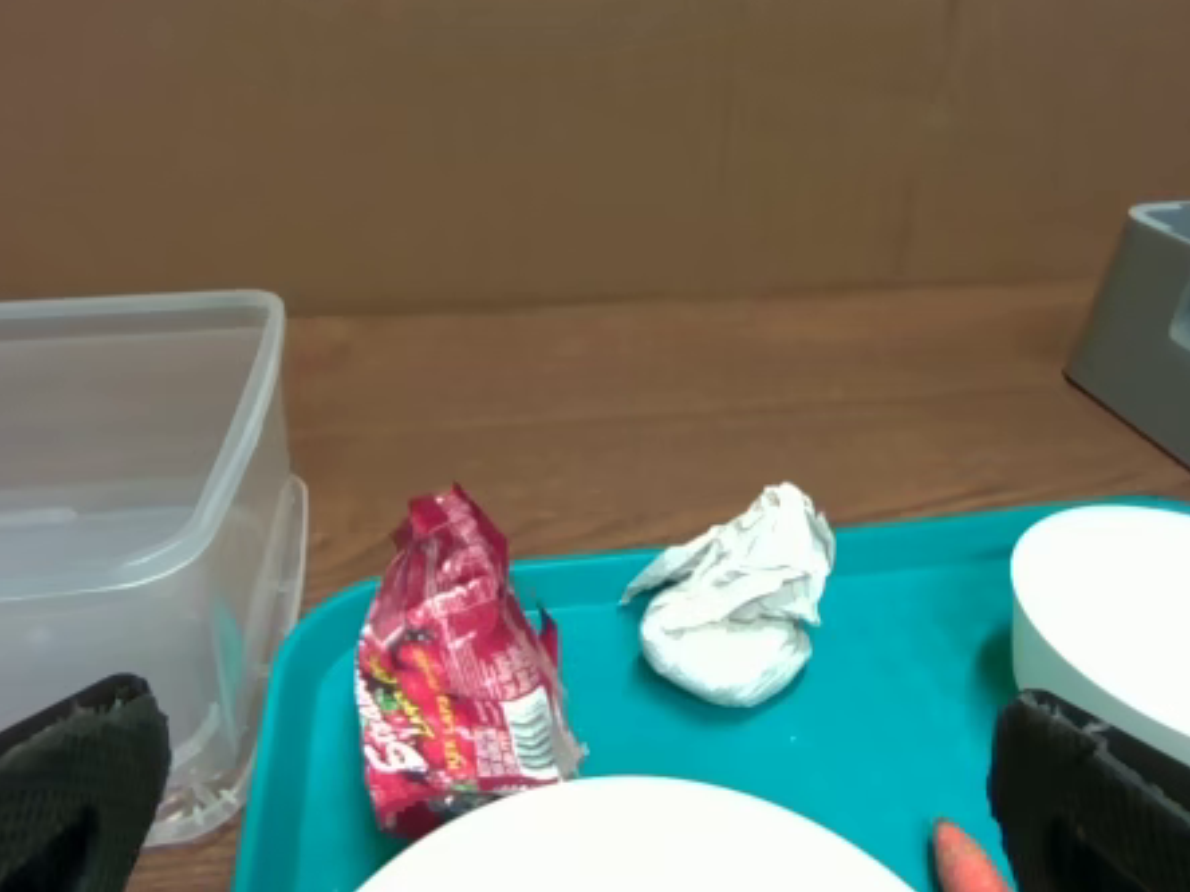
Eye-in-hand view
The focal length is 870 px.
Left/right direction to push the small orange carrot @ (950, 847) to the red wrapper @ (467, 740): left.
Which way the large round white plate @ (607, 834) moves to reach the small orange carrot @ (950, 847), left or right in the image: right.
